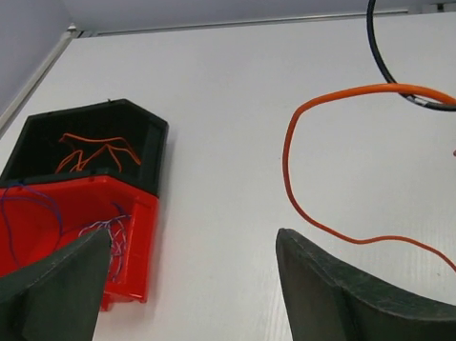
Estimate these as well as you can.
[request] Which half of the frame is the better place to drop a tool that must not touch the part of the glossy red plastic bin at pixel (86, 201), right or left?
Options: right | left
[reply] right
[request] If the black bin at pixel (73, 131) were pushed directly toward the centre of the photo, which way would it move in the image, left or right?
Options: left | right
[reply] right
